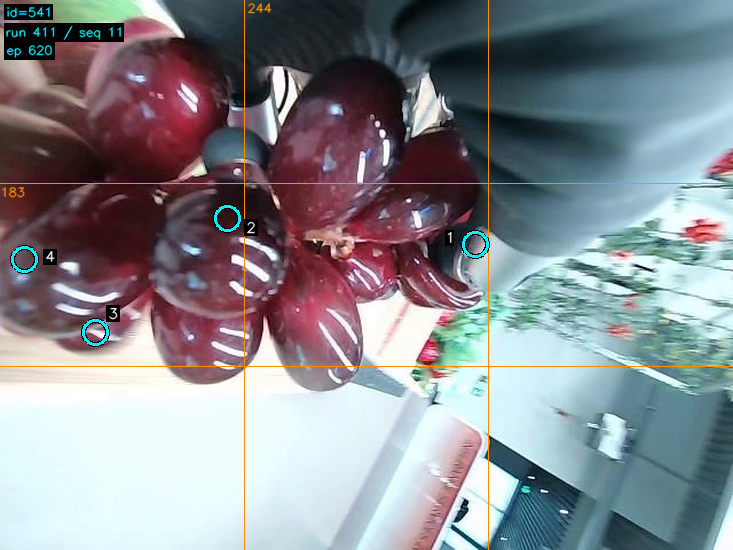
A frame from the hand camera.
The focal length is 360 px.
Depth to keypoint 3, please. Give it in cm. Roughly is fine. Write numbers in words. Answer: eight centimetres
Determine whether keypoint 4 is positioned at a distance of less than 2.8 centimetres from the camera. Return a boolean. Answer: false
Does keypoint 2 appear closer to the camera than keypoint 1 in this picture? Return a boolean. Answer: true
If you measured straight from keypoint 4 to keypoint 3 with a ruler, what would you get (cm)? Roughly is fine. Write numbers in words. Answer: two centimetres
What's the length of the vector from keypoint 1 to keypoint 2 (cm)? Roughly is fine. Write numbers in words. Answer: six centimetres
